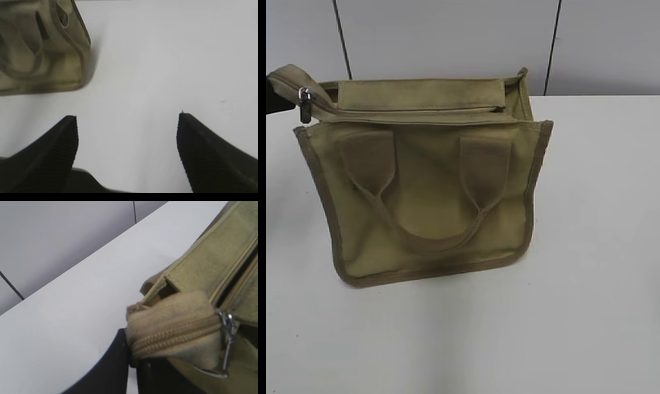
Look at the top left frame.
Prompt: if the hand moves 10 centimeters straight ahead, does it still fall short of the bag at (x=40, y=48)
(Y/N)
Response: Y

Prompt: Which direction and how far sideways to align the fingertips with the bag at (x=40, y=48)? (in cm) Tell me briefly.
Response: About 16.6 centimeters left, I think.

